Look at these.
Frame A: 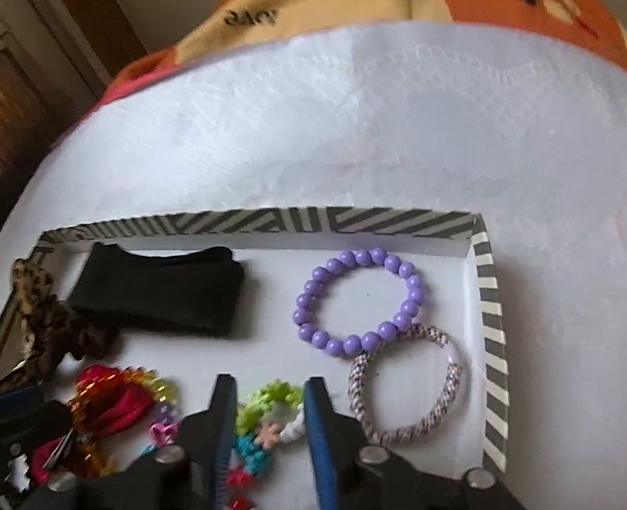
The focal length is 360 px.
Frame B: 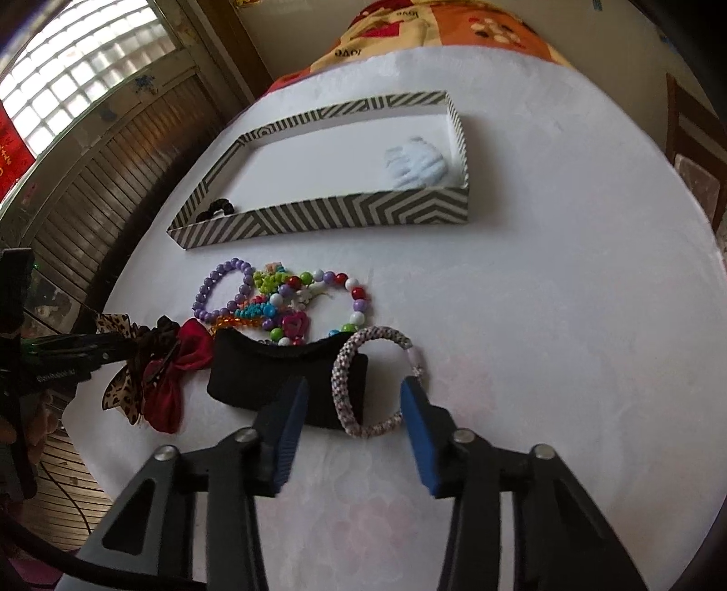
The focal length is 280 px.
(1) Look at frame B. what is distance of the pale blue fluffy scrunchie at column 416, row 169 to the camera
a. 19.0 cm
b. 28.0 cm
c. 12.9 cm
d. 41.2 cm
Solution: a. 19.0 cm
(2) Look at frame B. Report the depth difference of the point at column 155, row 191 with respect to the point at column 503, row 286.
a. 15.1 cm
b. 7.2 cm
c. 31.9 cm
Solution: c. 31.9 cm
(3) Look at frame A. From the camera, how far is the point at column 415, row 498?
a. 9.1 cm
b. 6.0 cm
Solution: b. 6.0 cm
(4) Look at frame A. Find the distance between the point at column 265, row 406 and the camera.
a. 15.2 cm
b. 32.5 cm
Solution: a. 15.2 cm
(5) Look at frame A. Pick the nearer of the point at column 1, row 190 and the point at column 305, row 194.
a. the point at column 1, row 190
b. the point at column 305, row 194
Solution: b. the point at column 305, row 194
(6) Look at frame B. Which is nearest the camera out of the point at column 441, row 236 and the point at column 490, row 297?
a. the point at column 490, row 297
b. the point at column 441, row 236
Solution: a. the point at column 490, row 297
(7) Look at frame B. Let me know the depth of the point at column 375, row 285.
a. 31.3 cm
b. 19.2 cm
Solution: b. 19.2 cm
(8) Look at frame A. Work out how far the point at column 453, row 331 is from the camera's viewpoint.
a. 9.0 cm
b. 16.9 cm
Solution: b. 16.9 cm
